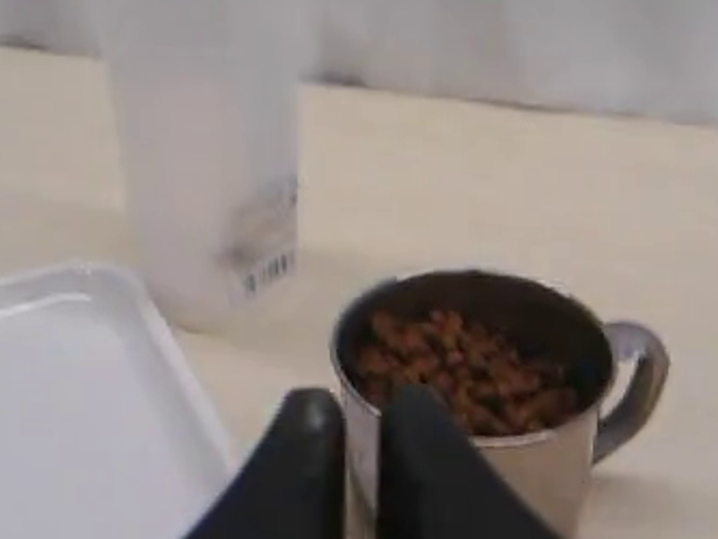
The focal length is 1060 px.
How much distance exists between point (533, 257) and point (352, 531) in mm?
199

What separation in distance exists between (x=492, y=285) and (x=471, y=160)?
0.241 m

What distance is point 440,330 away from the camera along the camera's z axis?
1.132 ft

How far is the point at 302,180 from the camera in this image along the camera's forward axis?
56.3 centimetres

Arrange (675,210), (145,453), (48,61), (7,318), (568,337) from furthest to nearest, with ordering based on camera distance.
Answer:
(48,61) > (675,210) > (7,318) > (145,453) > (568,337)

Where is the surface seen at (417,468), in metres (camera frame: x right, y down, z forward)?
(0.005, 0.018, 0.096)

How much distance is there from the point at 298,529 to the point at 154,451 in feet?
1.028

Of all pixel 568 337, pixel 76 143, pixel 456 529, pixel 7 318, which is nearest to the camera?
pixel 456 529

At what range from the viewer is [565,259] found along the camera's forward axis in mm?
501

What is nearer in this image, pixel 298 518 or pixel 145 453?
pixel 298 518

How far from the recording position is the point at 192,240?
0.423 metres

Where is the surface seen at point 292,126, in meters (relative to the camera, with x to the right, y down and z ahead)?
(-0.027, -0.058, 0.426)

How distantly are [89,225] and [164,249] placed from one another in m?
0.105

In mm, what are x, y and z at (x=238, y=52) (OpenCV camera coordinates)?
(-44, -78, 380)

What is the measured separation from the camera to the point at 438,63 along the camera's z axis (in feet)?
2.084

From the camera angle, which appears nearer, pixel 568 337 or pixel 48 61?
pixel 568 337

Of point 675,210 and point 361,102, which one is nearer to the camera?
point 675,210

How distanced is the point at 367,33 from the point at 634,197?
7.55 inches

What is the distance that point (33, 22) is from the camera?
0.682m

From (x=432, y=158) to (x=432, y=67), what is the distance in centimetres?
8.1

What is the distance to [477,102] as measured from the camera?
2.119 feet

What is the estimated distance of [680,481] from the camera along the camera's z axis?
0.381 meters

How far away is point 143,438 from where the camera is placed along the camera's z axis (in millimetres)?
393
